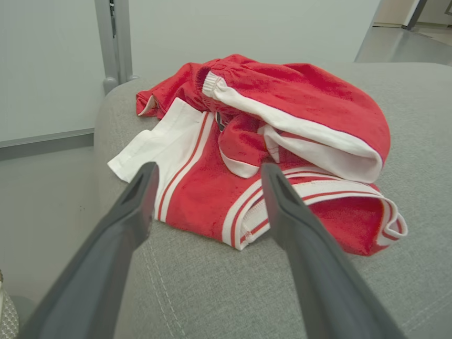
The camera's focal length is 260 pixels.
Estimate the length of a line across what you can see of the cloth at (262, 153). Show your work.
Real size ~ 26.2 cm
Endpoints: (126, 147), (384, 159)
Apparent size = sqrt((384 - 126)**2 + (159 - 147)**2) = 258 px
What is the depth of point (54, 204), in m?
0.647
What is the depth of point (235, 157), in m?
0.230
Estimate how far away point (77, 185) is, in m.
0.701
